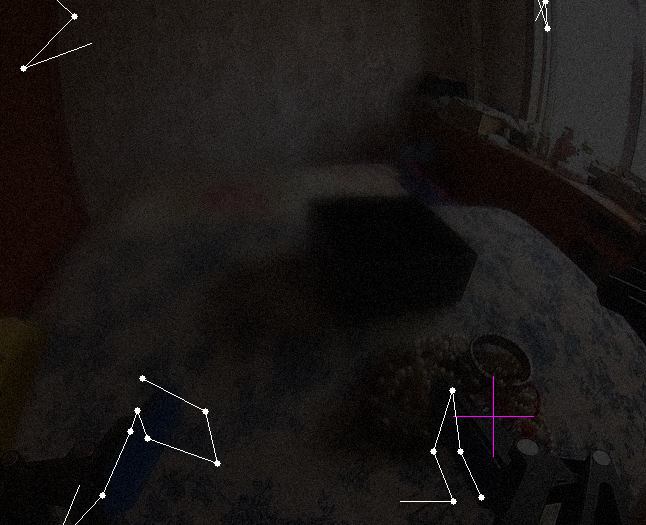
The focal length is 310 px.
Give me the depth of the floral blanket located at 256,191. Around 1227 mm
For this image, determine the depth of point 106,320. Around 240 mm
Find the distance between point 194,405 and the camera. Around 182 mm
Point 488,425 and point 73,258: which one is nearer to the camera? Point 488,425
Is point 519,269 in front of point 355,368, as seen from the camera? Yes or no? No
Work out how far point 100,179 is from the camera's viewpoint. Around 1733 mm
